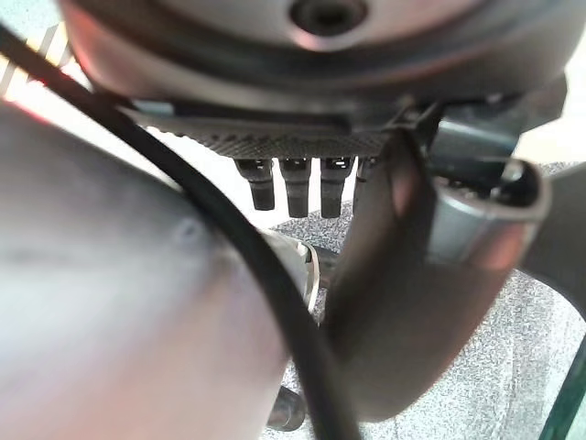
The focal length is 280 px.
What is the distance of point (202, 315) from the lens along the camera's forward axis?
7.8 cm

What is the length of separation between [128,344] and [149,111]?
53 millimetres

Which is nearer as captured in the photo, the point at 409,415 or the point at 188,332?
the point at 188,332

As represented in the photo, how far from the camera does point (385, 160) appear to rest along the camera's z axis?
68mm

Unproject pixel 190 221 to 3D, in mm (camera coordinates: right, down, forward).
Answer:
(-30, -3, 72)

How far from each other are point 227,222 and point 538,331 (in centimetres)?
69.0

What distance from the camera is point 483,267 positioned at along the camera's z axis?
0.223ft

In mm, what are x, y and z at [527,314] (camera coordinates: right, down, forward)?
(428, 160, 532)

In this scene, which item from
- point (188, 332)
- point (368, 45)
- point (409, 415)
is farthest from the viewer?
point (409, 415)

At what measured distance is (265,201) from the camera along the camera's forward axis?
183 millimetres

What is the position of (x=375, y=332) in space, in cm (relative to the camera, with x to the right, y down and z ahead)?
(2.3, 3.4, 9.2)

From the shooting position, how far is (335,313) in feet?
0.337

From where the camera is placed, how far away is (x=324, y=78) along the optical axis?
0.172 feet

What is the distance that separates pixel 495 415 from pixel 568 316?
9.44 inches

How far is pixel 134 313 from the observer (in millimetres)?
63

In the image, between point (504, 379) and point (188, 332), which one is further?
point (504, 379)

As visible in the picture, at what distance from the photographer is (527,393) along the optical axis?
0.530 m

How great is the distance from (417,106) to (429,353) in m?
0.076

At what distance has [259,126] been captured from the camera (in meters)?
0.065

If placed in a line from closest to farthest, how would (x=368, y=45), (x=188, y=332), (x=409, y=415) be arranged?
1. (x=368, y=45)
2. (x=188, y=332)
3. (x=409, y=415)

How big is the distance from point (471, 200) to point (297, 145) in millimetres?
45

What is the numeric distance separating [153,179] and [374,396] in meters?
0.106

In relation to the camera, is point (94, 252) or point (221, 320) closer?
point (94, 252)
